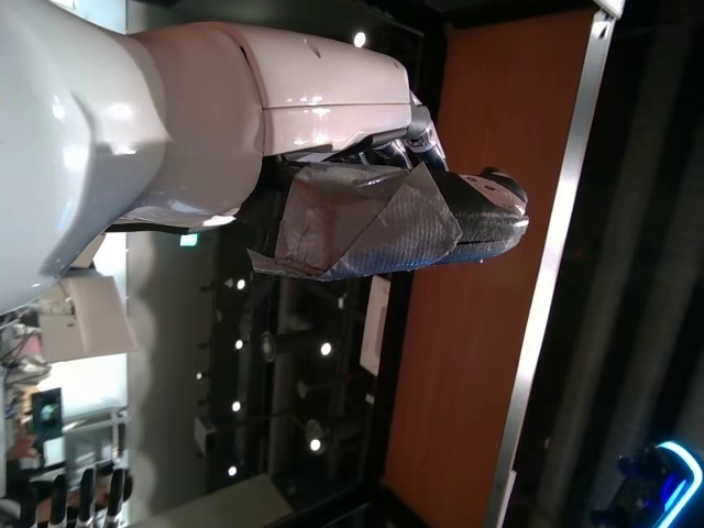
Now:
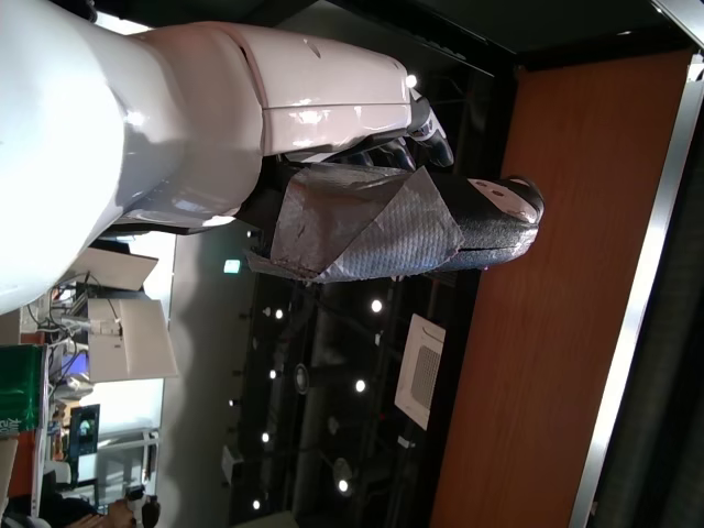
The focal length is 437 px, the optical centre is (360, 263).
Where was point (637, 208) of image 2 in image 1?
[552, 159]
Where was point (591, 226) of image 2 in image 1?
[514, 178]
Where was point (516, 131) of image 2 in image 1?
[447, 89]
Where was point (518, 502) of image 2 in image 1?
[459, 434]
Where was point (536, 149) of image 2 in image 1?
[465, 106]
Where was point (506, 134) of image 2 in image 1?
[438, 93]
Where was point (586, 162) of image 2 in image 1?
[509, 117]
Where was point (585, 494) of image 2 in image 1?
[515, 419]
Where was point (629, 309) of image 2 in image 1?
[547, 253]
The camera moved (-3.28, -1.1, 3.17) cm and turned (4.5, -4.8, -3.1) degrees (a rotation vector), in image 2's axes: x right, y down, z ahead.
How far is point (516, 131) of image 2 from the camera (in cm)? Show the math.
Match in image 1: (447, 89)
Lens distortion: small
Corrected for the turn = (447, 89) rotated by (-4.5, 4.8, 3.1) degrees = (491, 130)
Shift in x = 491 − 516 = -25 px
Pixels from centre = 491 − 360 = 131 px
Depth = (focal length × move right − pixels from centre × move ahead) / shift = (437 × (-3.28) − 131 × 3.17) / (-25) = (-1433.36 − 415.27) / (-25) = -1848.63 / (-25) = 73.9 cm
